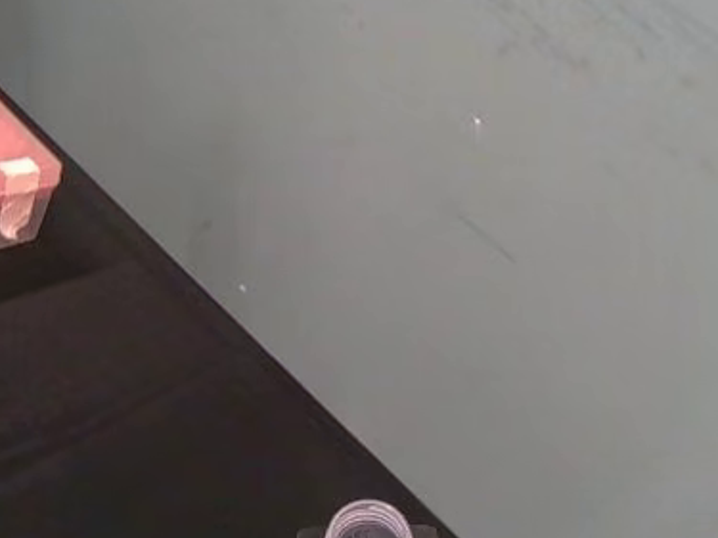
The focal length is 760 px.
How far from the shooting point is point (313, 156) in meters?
0.824

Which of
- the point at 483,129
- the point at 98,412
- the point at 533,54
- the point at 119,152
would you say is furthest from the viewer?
the point at 119,152

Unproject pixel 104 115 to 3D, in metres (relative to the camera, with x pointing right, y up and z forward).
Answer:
(-0.334, 0.201, 0.979)

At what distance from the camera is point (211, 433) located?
15.51 inches

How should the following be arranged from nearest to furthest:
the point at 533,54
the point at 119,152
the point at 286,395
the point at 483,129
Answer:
the point at 286,395 → the point at 533,54 → the point at 483,129 → the point at 119,152

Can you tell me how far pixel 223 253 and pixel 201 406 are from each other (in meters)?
0.554

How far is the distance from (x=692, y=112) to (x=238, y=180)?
493 mm

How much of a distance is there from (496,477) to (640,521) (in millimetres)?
151

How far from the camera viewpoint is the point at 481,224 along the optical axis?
2.448ft

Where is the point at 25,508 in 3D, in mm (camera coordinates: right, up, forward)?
(-143, -103, 314)

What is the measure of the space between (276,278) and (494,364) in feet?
0.930

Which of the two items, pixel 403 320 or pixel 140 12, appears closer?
pixel 403 320

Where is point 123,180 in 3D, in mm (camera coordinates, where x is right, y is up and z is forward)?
(-315, 118, 1000)

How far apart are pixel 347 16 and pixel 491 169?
209 millimetres

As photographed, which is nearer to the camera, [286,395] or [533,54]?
[286,395]

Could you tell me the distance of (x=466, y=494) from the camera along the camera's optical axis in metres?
0.859

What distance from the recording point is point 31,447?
33.5cm

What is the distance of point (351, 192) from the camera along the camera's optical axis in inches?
32.07

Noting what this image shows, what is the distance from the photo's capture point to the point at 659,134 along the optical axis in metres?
0.637

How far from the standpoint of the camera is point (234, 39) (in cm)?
82.7

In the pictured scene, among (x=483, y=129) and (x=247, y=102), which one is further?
(x=247, y=102)

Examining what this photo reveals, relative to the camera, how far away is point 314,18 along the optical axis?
77.1 cm

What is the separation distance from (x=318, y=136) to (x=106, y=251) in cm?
40.7
